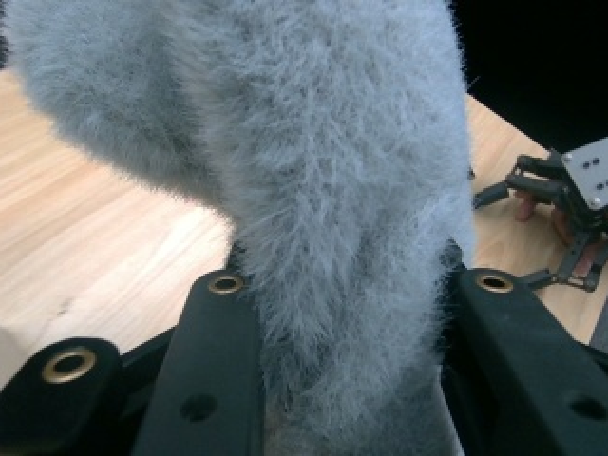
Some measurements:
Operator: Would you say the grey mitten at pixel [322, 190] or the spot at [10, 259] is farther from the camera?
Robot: spot at [10, 259]
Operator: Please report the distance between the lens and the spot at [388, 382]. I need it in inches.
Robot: 3.0
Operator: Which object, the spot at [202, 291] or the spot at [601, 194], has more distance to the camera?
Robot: spot at [601, 194]
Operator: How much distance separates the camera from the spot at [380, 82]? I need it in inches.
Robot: 3.0
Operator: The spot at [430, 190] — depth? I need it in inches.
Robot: 3.2
